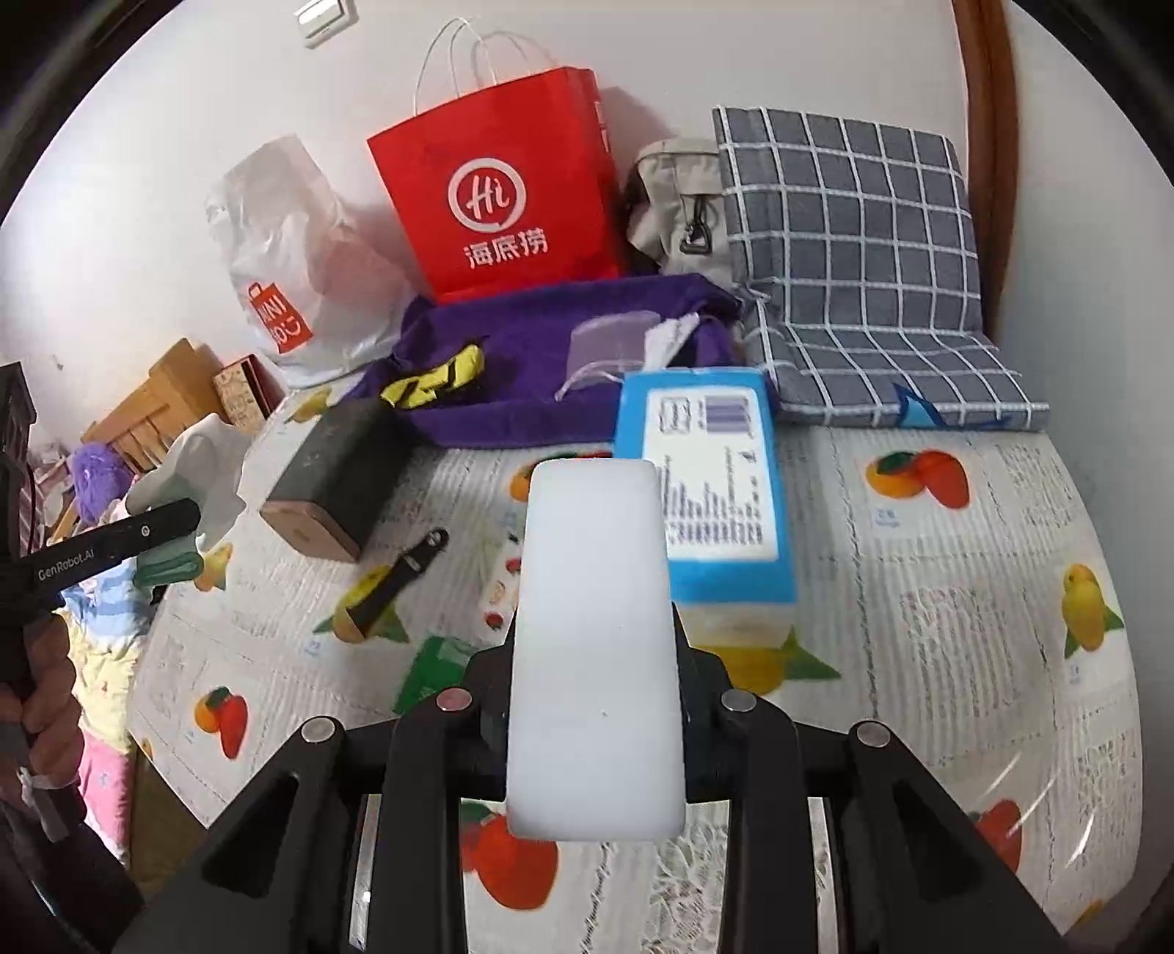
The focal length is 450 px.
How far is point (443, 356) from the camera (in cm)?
47.0
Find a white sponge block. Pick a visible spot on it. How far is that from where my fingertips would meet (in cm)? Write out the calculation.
Where the fingertips would meet: at (599, 623), depth ≈ 12.9 cm
White sponge block: at (593, 763), depth ≈ 6.7 cm
Ahead = object depth - fingertip depth = 6.7 - 12.9 = -6.2 cm
Right of the fingertips ≈ -0.2 cm
Down from the fingertips ≈ 0.8 cm
Distance = √(ahead² + right² + down²) = √((-6.2)² + (-0.2)² + 0.8²) = 6.3 cm
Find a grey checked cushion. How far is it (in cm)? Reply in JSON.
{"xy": [850, 227], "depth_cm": 29.9}
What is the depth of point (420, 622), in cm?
26.3
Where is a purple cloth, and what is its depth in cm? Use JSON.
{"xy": [523, 329], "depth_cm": 46.4}
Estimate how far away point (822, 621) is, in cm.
21.2
